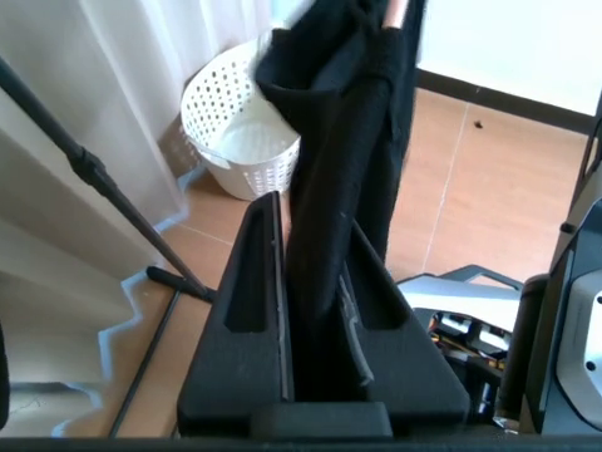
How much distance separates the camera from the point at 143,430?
3.659 feet

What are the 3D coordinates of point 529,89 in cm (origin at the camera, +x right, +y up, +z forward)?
(75.5, 45.2, 141.2)

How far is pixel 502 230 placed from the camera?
1.348 meters

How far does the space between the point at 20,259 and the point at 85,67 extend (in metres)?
0.364

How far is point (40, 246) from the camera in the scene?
30.79 inches

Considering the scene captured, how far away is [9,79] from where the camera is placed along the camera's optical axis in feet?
1.136

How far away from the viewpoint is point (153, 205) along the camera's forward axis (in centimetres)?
115.6

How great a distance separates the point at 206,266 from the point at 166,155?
1.275 feet

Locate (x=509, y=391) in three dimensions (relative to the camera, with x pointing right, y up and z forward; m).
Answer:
(0.232, -0.185, 0.474)

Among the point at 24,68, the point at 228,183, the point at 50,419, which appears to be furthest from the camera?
the point at 228,183

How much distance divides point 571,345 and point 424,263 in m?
0.933

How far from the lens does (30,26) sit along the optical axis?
56.8cm

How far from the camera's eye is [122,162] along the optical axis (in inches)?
36.10

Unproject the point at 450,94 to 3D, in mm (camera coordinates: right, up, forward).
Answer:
(541, 478, 1531)

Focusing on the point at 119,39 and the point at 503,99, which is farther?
the point at 503,99

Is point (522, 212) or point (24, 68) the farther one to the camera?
point (522, 212)

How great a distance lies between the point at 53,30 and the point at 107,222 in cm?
44.4

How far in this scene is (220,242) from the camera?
1.337 meters

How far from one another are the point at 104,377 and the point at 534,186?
1.485m

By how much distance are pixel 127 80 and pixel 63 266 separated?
42.3 cm

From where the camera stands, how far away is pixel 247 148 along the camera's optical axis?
4.638 ft

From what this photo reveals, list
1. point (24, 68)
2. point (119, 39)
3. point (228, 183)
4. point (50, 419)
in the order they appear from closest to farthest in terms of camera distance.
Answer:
1. point (24, 68)
2. point (119, 39)
3. point (50, 419)
4. point (228, 183)
